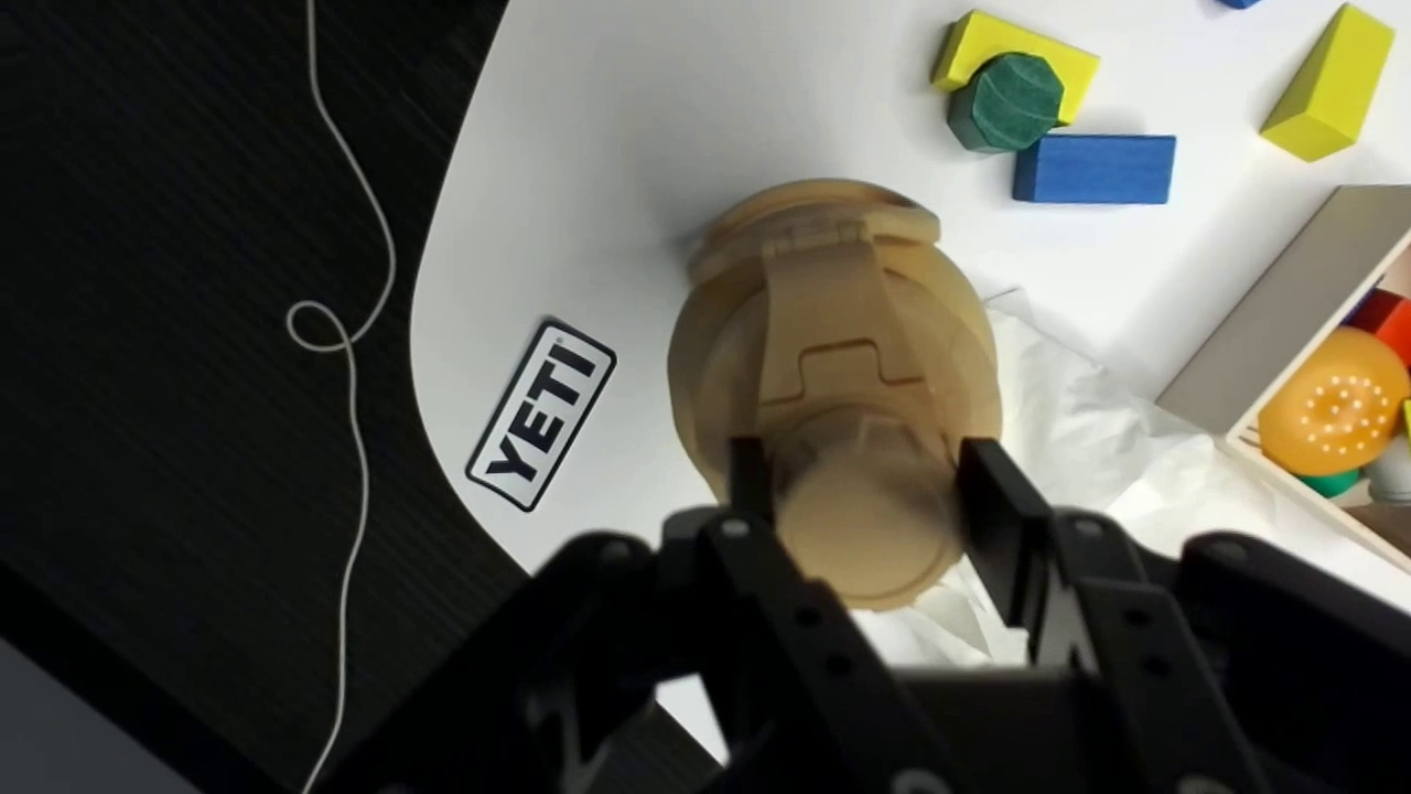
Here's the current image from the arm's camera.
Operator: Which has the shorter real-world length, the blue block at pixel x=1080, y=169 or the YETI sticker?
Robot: blue block
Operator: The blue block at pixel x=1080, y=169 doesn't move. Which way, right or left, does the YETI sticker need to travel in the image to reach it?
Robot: right
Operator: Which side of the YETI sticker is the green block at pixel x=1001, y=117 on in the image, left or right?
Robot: right
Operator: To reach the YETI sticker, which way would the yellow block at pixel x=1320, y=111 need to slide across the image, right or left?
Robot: left
